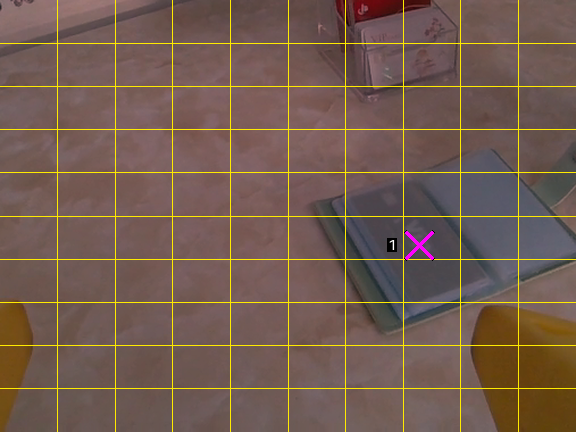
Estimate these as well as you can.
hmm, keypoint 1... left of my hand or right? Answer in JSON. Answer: {"estimate": "right"}
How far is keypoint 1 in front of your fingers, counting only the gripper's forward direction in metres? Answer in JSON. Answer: {"estimate_m": 0.173}
